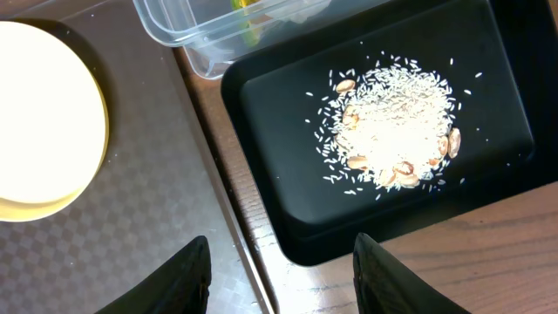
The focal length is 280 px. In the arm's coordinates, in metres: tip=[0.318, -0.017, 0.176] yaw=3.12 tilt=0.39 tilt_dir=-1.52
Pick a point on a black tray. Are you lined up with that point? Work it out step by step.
Black tray: pixel (494, 34)
Where the gripper would land: (282, 184)
Gap right in the image ≈ 0.198 m
Gap up in the image ≈ 0.145 m
Image right, in the arm's axes = (cos(yaw), sin(yaw)) = (cos(3.12), sin(3.12)) = (-1.000, 0.022)
Image up, in the arm's axes = (-sin(yaw), cos(yaw)) = (-0.022, -1.000)
Move = gap right × image right + gap up × image up = 0.198 × (-1.000, 0.022) + 0.145 × (-0.022, -1.000) = (-0.201, -0.141) m
Target = tip + move = (0.318, -0.017) + (-0.201, -0.141) = (0.117, -0.158) m
Length of the move = √((-0.201)² + (-0.141)²) = 0.246 m
Lined up (within 0.02 m)? 0.246 ≥ 0.02, so no
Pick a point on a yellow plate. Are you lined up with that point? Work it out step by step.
Yellow plate: pixel (53, 109)
Where the gripper would land: (282, 184)
Gap right in the image ≈ -0.228 m
Gap up in the image ≈ 0.072 m
Image right, in the arm's axes = (cos(yaw), sin(yaw)) = (cos(3.12), sin(3.12)) = (-1.000, 0.022)
Image up, in the arm's axes = (-sin(yaw), cos(yaw)) = (-0.022, -1.000)
Move = gap right × image right + gap up × image up = -0.228 × (-1.000, 0.022) + 0.072 × (-0.022, -1.000) = (0.226, -0.077) m
Target = tip + move = (0.318, -0.017) + (0.226, -0.077) = (0.544, -0.094) m
Length of the move = √(0.226² + (-0.077)²) = 0.239 m
Lined up (within 0.02 m)? 0.239 ≥ 0.02, so no
